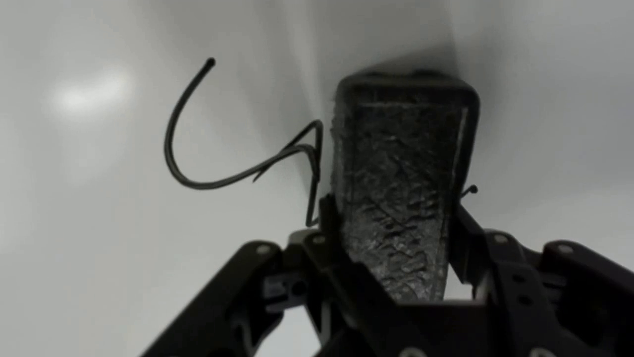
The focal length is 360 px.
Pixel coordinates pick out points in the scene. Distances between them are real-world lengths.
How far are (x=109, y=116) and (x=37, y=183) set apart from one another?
49 millimetres

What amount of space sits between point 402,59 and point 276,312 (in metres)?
0.106

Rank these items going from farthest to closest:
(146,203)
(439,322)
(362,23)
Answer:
(146,203), (362,23), (439,322)

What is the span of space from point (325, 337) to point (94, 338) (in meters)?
0.162

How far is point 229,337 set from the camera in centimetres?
8.4

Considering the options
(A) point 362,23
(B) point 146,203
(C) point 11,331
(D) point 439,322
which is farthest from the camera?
(C) point 11,331

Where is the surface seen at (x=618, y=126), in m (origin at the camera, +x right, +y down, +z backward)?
(0.131, -0.023, -0.159)

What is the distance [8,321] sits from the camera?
193 mm

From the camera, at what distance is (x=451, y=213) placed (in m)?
0.142

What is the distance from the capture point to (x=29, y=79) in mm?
144

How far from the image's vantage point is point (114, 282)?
0.186 metres

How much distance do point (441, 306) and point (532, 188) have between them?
106 mm

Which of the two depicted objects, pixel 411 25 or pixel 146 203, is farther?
pixel 146 203

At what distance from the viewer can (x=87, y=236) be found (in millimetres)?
175

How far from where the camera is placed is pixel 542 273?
115 millimetres

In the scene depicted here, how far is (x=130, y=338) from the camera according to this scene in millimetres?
201

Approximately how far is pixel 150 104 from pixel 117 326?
0.415 ft

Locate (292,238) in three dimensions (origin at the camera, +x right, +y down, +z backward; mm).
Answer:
(-10, 21, -133)

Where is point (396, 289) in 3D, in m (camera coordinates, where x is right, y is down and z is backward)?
(0.032, 0.046, -0.151)

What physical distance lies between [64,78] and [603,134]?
0.747 feet

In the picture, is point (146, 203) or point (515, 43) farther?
point (146, 203)

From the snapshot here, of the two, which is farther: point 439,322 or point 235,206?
point 235,206

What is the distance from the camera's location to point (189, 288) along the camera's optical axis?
190 mm
